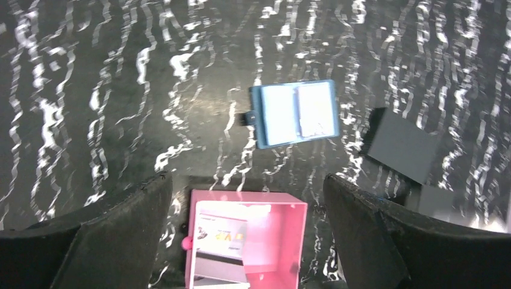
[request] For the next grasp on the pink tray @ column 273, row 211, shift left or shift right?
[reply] I'd say right.
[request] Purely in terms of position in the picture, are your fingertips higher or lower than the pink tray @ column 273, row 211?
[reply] The fingertips are higher in the picture.
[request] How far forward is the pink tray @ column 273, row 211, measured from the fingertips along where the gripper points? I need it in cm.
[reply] Close to 12.4 centimeters.
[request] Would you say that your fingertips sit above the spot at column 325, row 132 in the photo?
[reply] No.
